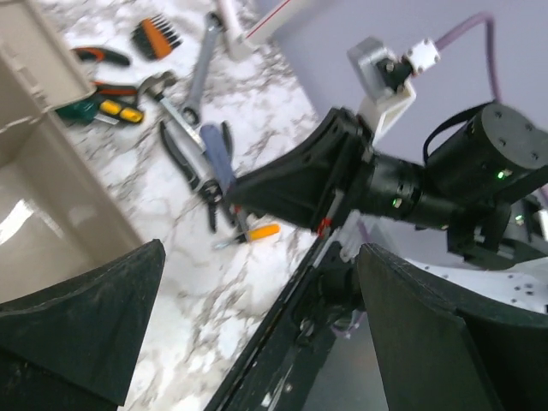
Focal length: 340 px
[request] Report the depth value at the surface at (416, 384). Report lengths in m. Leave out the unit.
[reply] 0.088
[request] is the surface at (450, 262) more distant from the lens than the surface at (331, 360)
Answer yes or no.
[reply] yes
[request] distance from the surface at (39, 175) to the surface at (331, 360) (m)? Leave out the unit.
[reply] 0.517
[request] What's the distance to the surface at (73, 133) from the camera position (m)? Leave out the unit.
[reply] 0.369
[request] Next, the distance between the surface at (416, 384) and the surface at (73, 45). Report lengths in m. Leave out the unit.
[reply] 0.471
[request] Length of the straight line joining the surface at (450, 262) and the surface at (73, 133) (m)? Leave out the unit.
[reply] 0.799
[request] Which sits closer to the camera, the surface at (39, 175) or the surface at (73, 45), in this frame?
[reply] surface at (39, 175)
